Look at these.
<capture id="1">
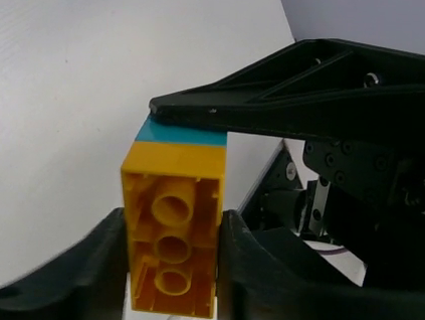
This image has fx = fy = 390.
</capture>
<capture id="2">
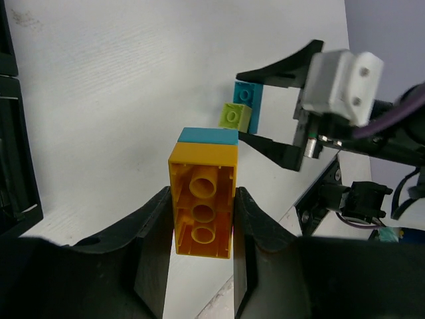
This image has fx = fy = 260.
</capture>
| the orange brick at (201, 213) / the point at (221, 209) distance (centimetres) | 1.1 |
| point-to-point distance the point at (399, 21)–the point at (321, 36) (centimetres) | 19.8 |
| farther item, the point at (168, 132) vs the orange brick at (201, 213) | point at (168, 132) |
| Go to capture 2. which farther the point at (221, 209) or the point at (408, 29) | point at (408, 29) |
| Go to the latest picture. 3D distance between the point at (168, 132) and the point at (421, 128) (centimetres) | 25.3 |
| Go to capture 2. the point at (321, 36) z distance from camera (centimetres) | 52.6 |
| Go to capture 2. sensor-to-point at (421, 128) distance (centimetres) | 20.3 |
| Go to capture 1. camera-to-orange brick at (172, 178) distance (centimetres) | 12.1 |
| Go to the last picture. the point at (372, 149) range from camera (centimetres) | 24.5 |
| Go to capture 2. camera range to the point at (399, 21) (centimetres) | 56.4 |
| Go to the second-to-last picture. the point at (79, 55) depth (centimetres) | 35.0 |
